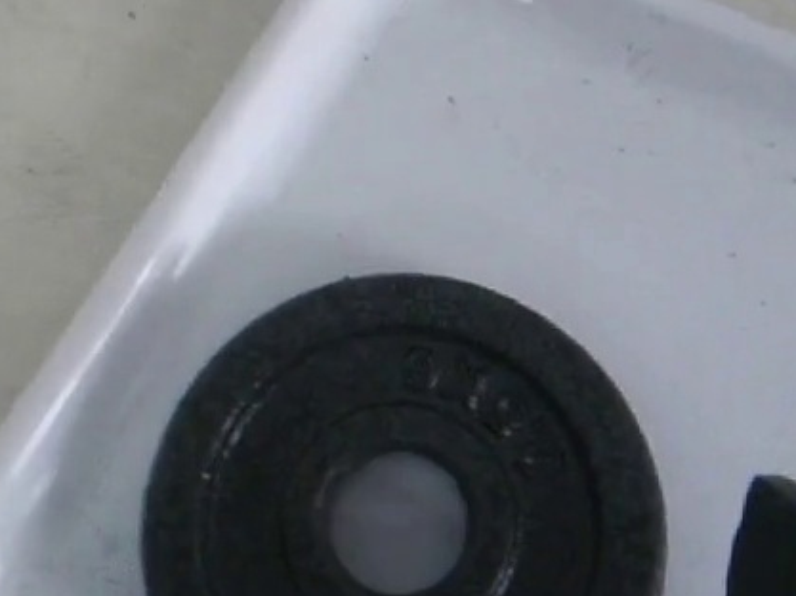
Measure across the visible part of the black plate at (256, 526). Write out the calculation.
Real span ≈ 8.3 cm
Edges: (144, 532), (663, 532)
Apparent span = 663 - 144 = 519 px
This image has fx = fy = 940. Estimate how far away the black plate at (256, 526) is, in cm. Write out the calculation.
Distance = focal length * real span / apparent span = 940 * 8.3 / 519 = 15.0 cm
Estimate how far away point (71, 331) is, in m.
0.181
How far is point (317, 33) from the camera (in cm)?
19.4
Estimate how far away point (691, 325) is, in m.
0.173
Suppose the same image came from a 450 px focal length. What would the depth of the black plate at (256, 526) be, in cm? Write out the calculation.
Distance = focal length * real span / apparent span = 450 * 8.3 / 519 = 7.2 cm
